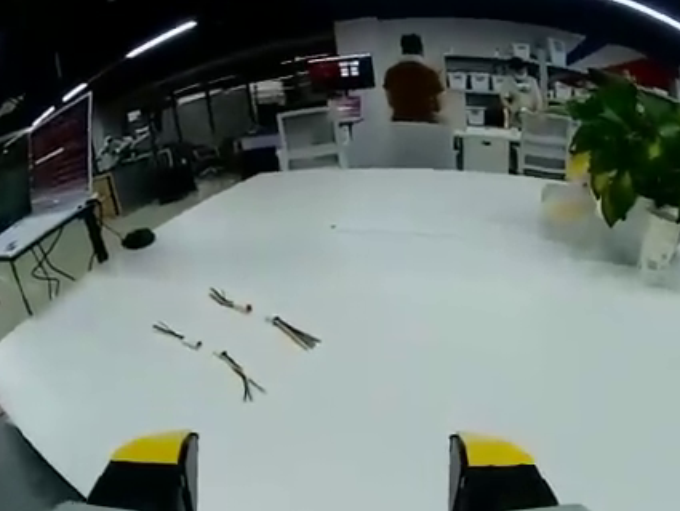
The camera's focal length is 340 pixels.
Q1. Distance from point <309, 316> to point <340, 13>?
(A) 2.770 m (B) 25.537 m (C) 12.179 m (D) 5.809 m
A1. D

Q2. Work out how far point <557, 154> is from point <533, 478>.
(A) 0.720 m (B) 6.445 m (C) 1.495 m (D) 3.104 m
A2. D

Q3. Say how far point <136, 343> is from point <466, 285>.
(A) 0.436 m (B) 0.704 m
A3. A

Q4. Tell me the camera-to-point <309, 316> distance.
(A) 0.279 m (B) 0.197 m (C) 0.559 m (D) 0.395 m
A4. D

